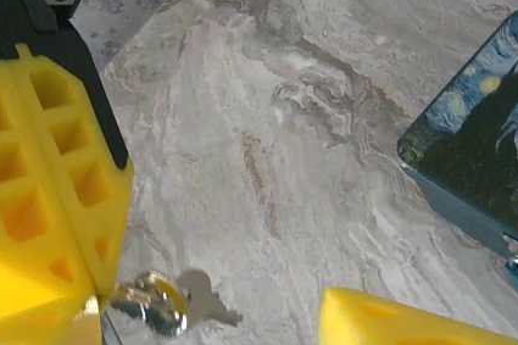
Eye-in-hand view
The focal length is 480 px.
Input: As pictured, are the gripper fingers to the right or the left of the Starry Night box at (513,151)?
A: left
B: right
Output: A
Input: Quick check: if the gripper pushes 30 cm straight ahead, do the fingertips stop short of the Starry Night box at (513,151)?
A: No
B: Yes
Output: A
